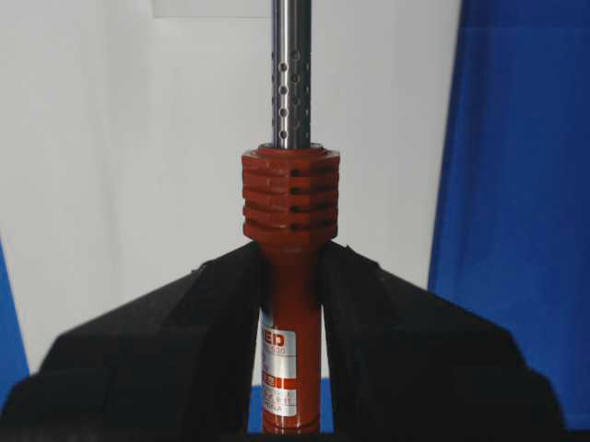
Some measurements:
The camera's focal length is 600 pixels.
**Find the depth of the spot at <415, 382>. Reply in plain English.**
The estimated depth of the spot at <415, 382> from the camera is 0.075 metres.

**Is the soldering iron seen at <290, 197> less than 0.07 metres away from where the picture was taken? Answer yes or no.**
No

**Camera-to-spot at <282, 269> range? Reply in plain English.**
In this image, the depth of the spot at <282, 269> is roughly 0.150 metres.

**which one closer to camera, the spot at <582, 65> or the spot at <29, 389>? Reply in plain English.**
Of the spot at <582, 65> and the spot at <29, 389>, the one in front from the camera's view is the spot at <29, 389>.

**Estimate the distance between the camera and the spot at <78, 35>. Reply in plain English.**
The image puts the spot at <78, 35> at a depth of 0.255 metres.

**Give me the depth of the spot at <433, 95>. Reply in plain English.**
The spot at <433, 95> has a depth from the camera of 0.291 metres.

